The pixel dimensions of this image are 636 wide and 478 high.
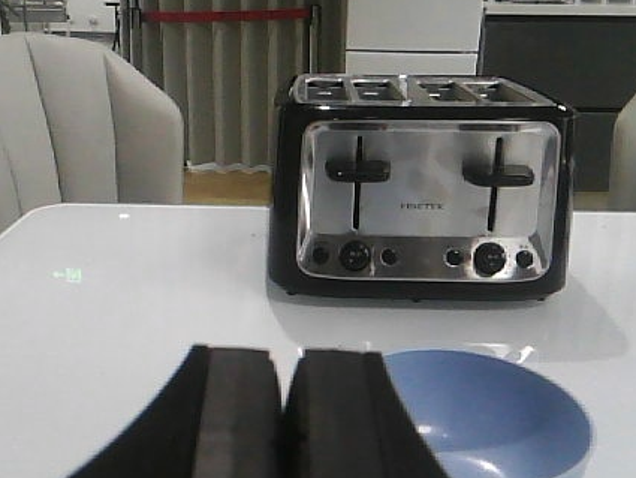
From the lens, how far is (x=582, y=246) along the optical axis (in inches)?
32.79

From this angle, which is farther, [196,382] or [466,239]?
[466,239]

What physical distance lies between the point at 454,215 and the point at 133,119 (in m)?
1.106

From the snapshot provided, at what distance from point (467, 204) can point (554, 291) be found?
0.369 feet

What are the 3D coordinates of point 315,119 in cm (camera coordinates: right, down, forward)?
(-0.3, -10.0, 61.4)

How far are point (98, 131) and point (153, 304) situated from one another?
1.016 m

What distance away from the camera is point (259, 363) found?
11.0 centimetres

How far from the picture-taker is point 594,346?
59.7cm

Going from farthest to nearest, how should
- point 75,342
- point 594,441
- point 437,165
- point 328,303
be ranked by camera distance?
point 328,303, point 437,165, point 75,342, point 594,441

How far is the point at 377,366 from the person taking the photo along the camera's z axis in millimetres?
108

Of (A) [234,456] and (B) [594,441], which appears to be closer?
(A) [234,456]

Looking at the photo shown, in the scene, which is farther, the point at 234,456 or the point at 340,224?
the point at 340,224

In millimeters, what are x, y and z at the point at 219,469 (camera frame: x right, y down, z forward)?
(-11, 26, 84)

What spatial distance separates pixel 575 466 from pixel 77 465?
0.278 meters

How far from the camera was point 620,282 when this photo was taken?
731 mm

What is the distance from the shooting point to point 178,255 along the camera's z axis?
2.564ft

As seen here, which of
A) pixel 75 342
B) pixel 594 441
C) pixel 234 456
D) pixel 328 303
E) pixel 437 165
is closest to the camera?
pixel 234 456

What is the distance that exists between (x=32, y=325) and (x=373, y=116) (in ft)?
1.104

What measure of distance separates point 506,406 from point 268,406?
0.374 m

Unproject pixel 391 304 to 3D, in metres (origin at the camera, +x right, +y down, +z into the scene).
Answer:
(0.066, 0.060, 0.668)

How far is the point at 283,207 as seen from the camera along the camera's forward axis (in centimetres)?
63.6

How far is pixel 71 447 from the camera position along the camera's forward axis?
1.479 ft

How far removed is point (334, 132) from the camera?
0.614 meters
